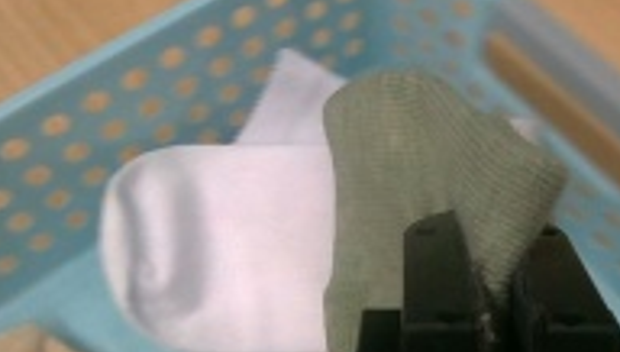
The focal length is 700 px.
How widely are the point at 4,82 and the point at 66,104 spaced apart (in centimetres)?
13.0

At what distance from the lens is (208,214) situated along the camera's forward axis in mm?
277

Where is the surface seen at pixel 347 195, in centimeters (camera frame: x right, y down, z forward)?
(0.8, 0.4, 14.3)

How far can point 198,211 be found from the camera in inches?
10.91

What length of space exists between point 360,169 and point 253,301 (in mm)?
141

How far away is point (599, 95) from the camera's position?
21.9 centimetres

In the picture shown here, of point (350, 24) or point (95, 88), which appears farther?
point (350, 24)

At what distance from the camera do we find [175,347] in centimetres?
26.3

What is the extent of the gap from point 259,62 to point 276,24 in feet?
0.056

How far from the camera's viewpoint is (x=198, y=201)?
0.912ft

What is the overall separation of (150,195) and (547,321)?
8.47 inches

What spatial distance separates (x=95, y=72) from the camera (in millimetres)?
245

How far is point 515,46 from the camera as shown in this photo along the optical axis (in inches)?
9.61

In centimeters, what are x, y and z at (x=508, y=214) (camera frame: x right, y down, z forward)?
(2.8, 0.5, 9.6)

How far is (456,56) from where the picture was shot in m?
0.275

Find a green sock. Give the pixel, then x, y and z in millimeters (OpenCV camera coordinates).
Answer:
(437,185), at (22, 2, 119)

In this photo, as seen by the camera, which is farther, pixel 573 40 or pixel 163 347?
pixel 163 347

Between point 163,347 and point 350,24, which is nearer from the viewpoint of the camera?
point 163,347
